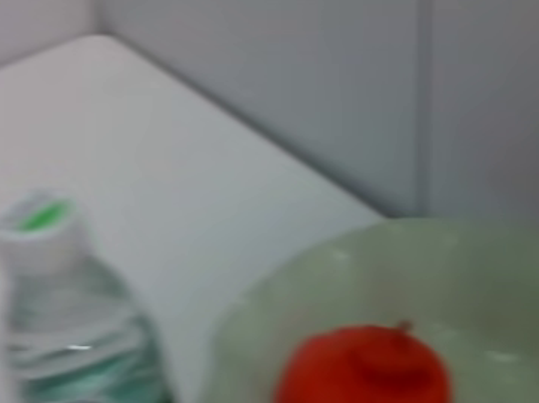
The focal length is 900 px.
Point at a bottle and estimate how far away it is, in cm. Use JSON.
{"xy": [88, 385], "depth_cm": 35.0}
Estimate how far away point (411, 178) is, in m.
0.561
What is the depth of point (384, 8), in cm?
50.0
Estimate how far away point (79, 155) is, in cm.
66.6
